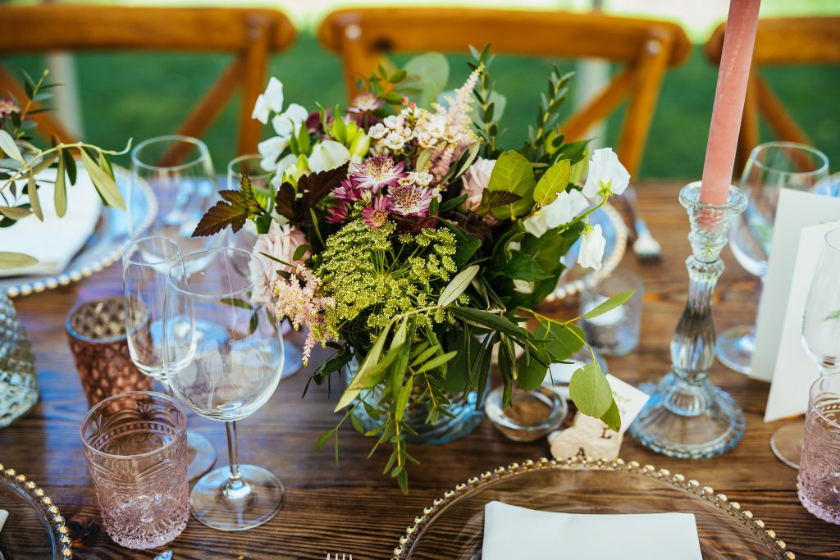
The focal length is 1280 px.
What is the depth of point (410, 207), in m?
0.858
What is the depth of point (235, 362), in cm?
87.0
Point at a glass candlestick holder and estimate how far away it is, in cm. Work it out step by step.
Location: (692, 350)
Edges: (685, 456), (700, 184)
Span in pixels = sqrt((700 - 685)^2 + (456 - 184)^2) = 272 px
Actual span ≈ 21.0 cm
Distance from the camera = focal length * actual span / span in pixels = 1280 * 21.0 / 272 = 98.8 cm
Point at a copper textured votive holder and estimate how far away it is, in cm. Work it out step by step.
Location: (103, 350)
Edges: (89, 302), (116, 393)
Span in pixels = sqrt((116 - 89)^2 + (393 - 302)^2) = 95 px
Actual span ≈ 7.4 cm
Distance from the camera = focal length * actual span / span in pixels = 1280 * 7.4 / 95 = 99.7 cm
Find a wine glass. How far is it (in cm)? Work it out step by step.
Location: (225, 373)
Edges: (213, 249), (239, 529)
Span in pixels = sqrt((239 - 213)^2 + (529 - 249)^2) = 281 px
Actual span ≈ 19.2 cm
Distance from the camera = focal length * actual span / span in pixels = 1280 * 19.2 / 281 = 87.5 cm
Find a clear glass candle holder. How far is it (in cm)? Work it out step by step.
Location: (615, 320)
Edges: (609, 355), (618, 270)
Span in pixels = sqrt((618 - 609)^2 + (355 - 270)^2) = 85 px
Actual span ≈ 7.3 cm
Distance from the camera = focal length * actual span / span in pixels = 1280 * 7.3 / 85 = 109.9 cm
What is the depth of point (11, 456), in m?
0.971
